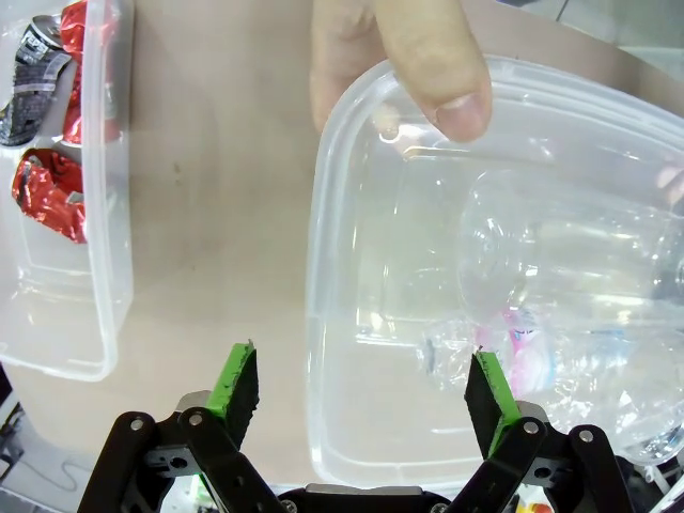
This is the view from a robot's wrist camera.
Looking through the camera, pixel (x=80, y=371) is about 26 cm away.
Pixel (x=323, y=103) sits 28 cm from the camera.
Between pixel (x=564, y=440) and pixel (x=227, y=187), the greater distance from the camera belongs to pixel (x=227, y=187).
